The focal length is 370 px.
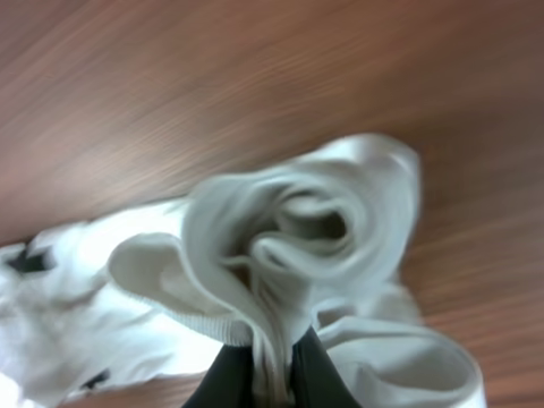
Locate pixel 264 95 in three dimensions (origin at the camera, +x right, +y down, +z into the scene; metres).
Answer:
(-0.005, -0.078, 0.264)

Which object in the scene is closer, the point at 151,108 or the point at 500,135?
the point at 500,135

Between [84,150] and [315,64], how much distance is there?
0.211 metres

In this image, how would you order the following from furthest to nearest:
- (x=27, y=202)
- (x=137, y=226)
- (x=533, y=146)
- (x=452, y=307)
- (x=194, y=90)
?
1. (x=27, y=202)
2. (x=137, y=226)
3. (x=194, y=90)
4. (x=452, y=307)
5. (x=533, y=146)

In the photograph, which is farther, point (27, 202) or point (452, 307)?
point (27, 202)

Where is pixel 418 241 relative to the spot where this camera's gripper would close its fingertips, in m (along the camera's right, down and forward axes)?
(0.102, -0.009, 0.158)

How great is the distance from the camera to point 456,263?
24.9cm

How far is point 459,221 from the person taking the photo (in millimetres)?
243

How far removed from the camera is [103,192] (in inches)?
12.62

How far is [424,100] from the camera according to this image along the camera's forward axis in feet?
0.769

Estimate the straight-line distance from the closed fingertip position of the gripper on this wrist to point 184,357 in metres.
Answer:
0.253

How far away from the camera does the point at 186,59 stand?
0.902 ft

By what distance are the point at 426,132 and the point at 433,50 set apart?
50mm

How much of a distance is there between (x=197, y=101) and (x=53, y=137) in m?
0.148

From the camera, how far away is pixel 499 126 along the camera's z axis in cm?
22.5

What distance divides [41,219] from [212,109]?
20.9 centimetres

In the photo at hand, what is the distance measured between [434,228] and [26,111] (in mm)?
356

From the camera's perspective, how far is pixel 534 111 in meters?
0.219

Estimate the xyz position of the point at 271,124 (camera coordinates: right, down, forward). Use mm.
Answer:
(-1, -58, 266)

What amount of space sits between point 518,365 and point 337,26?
0.259m

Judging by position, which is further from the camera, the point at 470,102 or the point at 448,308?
the point at 448,308

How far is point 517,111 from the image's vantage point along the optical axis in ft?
0.726

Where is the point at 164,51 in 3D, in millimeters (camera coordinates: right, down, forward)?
(-82, -117, 279)

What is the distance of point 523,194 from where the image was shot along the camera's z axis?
229mm

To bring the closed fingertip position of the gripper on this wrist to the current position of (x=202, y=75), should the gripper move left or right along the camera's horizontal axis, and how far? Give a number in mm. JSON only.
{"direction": "left", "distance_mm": 51}

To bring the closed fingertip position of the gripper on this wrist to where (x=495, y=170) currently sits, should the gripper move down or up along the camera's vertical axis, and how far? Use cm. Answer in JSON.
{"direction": "up", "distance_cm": 5.6}

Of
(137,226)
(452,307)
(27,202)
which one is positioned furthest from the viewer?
(27,202)
